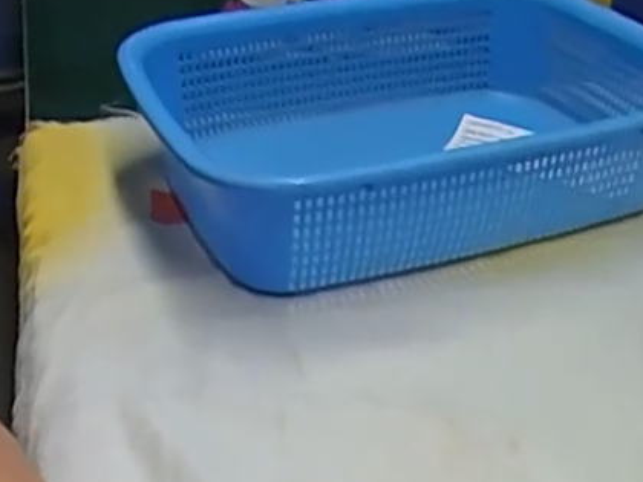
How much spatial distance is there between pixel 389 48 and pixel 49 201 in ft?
0.770

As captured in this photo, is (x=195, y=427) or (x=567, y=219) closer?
(x=195, y=427)

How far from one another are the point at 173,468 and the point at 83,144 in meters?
0.294

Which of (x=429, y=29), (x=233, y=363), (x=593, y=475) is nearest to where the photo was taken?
(x=593, y=475)

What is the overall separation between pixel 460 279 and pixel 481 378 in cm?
7.5

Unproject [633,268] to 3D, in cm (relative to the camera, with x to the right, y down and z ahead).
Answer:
(15.3, 1.4, 45.6)

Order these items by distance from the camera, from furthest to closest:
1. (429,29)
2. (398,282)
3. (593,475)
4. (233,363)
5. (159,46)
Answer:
1. (429,29)
2. (159,46)
3. (398,282)
4. (233,363)
5. (593,475)

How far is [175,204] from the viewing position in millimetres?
505

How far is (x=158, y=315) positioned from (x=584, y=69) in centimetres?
32.1

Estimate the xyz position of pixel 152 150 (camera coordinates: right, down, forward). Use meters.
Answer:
(-0.101, -0.054, 0.551)

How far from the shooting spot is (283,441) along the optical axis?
0.346m

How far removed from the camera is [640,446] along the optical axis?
13.82 inches

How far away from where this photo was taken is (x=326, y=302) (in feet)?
1.413

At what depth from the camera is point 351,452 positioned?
1.124 feet

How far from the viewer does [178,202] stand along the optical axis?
0.502 metres

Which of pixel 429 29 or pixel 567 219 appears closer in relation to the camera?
pixel 567 219

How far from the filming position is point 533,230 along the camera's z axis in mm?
468

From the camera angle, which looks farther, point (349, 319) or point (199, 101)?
point (199, 101)

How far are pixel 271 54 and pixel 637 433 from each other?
1.053ft

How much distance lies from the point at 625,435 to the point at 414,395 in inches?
3.28

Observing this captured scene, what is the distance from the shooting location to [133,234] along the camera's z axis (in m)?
0.480

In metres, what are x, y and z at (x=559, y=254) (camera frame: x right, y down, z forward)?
(0.121, 0.007, 0.472)

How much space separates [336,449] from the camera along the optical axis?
34.3 centimetres
